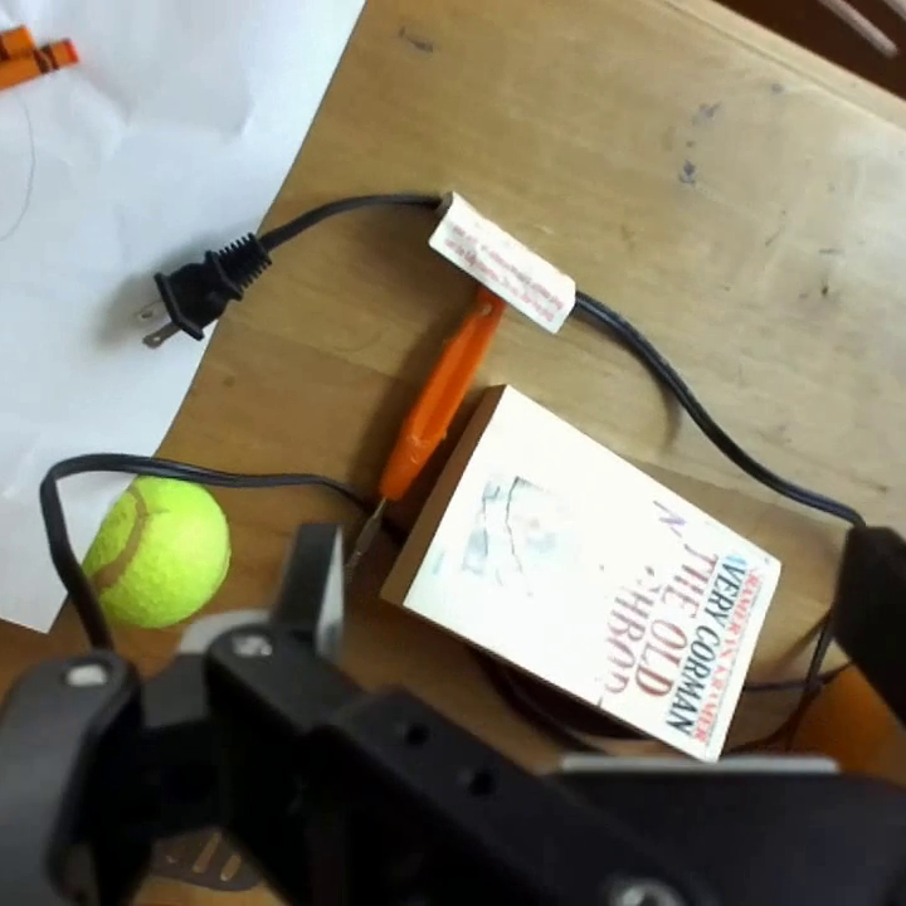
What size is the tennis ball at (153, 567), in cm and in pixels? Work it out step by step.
Real span ≈ 5.8 cm
Edge pixels: (124, 622), (198, 485)
Apparent span = sqrt((198 - 124)^2 + (622 - 485)^2) = 156 px
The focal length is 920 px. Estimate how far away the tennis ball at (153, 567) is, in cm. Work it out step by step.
Distance = focal length * real span / apparent span = 920 * 5.8 / 156 = 34.2 cm
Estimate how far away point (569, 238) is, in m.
0.395
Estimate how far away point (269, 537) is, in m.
0.413
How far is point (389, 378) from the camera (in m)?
0.399
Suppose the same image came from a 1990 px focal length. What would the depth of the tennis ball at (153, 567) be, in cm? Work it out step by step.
Distance = focal length * real span / apparent span = 1990 * 5.8 / 156 = 74.0 cm
